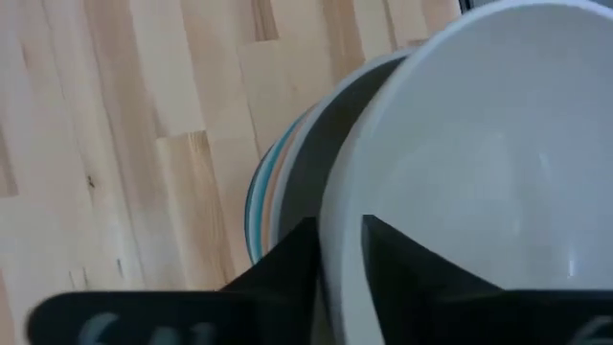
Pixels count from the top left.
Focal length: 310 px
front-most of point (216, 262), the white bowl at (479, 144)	white bowl at (479, 144)
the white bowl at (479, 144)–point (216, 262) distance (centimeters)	23.8
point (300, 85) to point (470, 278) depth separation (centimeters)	25.4
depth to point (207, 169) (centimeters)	28.9
